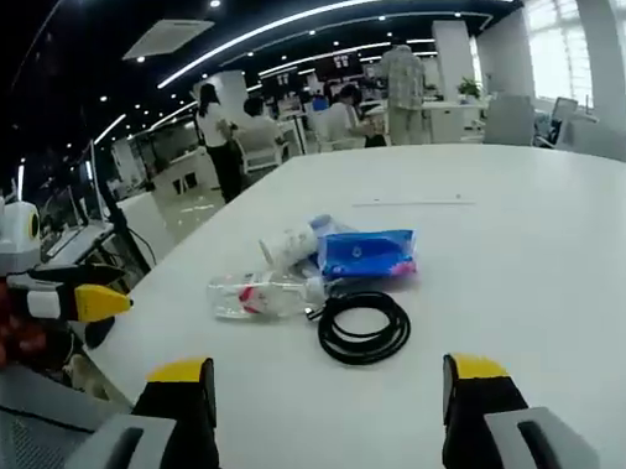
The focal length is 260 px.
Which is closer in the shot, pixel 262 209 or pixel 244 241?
pixel 244 241

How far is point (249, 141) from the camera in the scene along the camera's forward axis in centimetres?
288.2

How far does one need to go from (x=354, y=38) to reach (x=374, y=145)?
3.747m

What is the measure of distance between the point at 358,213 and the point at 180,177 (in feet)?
17.804

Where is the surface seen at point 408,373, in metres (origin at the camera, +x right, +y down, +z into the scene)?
(0.098, 0.142, 0.229)

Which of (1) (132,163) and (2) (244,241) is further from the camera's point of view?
(1) (132,163)

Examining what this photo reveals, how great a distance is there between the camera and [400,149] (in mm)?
1010

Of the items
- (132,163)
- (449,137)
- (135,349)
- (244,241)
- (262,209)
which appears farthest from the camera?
(132,163)

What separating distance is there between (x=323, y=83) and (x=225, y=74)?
341.0 cm

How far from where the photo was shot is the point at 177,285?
487mm

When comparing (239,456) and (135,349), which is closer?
(239,456)

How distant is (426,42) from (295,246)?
19.894ft

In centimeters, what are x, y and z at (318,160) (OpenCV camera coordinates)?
(2.2, -32.3, 110.6)

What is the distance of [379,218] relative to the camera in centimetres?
52.8

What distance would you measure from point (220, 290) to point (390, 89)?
274.9 centimetres

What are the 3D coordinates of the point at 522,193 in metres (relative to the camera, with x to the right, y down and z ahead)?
(0.510, -0.110, 0.485)

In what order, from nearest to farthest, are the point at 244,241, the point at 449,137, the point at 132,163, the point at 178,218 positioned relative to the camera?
the point at 244,241 < the point at 449,137 < the point at 178,218 < the point at 132,163

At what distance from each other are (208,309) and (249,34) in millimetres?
4719

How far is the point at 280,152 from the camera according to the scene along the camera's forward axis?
2.939 meters

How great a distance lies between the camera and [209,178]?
14.330 feet

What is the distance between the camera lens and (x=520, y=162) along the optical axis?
2.176 ft

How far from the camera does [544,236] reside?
1.103ft

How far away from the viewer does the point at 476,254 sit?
1.170ft
